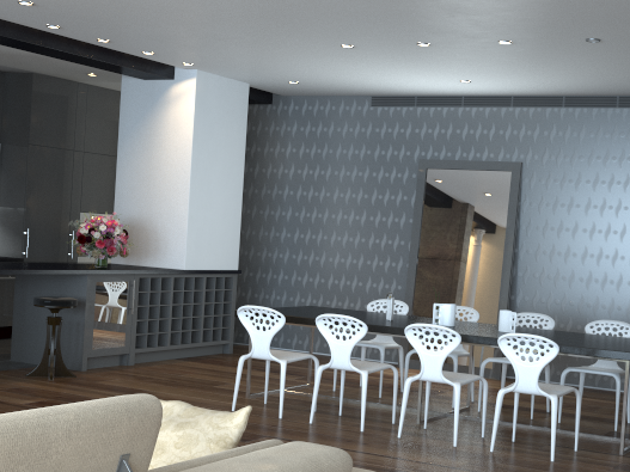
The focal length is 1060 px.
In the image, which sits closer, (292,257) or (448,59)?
(448,59)

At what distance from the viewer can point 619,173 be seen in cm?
1053

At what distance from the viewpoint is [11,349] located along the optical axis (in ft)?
34.1

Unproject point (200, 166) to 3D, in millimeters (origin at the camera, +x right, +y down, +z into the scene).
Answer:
(-1181, -718, 11181)

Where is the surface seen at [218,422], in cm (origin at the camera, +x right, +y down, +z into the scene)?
(-35, 67, 385)

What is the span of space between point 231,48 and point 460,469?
467 centimetres

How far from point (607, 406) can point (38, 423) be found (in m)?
7.67

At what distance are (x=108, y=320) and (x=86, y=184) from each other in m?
3.25

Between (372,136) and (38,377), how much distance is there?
15.2 feet

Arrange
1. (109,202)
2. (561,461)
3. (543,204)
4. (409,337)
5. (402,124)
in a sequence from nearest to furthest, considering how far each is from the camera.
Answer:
1. (561,461)
2. (409,337)
3. (543,204)
4. (402,124)
5. (109,202)

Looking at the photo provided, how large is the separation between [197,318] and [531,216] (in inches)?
146

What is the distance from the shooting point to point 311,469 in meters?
3.33

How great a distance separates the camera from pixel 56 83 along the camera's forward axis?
41.1ft

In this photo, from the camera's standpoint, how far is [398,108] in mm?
11869

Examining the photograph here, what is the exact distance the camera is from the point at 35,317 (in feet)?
33.6

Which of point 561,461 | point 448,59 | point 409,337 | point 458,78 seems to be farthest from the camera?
point 458,78

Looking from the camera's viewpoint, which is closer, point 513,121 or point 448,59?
point 448,59

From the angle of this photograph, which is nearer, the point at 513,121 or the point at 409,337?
the point at 409,337

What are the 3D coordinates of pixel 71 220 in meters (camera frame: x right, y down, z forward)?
(-2.86, -0.18, 12.82)

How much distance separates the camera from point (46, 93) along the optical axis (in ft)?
40.7

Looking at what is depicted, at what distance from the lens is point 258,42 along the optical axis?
30.1ft

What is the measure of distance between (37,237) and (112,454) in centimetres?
996

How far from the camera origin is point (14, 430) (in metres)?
2.50
